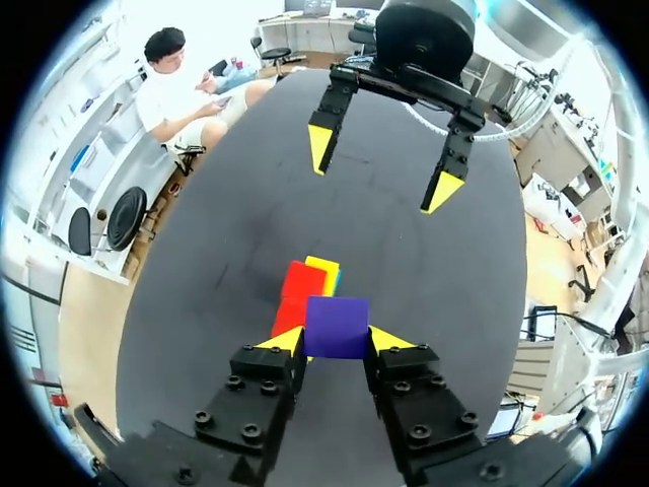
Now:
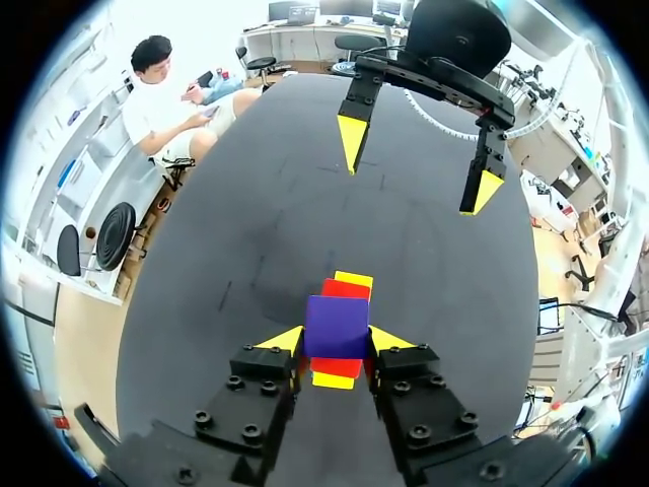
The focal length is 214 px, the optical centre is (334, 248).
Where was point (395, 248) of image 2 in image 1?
[378, 241]
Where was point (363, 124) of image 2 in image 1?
[329, 132]
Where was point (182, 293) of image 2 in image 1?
[185, 272]
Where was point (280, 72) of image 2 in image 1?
[294, 62]
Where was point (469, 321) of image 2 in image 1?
[445, 317]
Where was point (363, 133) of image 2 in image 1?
[329, 140]
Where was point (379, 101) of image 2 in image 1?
[381, 100]
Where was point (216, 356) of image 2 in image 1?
[210, 328]
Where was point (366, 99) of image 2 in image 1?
[334, 109]
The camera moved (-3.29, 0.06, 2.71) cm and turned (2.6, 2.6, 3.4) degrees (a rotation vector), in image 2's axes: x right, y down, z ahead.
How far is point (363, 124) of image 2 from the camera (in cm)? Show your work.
Same point in image 1: (329, 132)
Lens distortion: too large to triangulate
Estimated depth ~ 12.5 cm
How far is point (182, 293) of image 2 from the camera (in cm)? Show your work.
Same point in image 1: (185, 272)
Lens distortion: too large to triangulate
Estimated depth ~ 24.2 cm
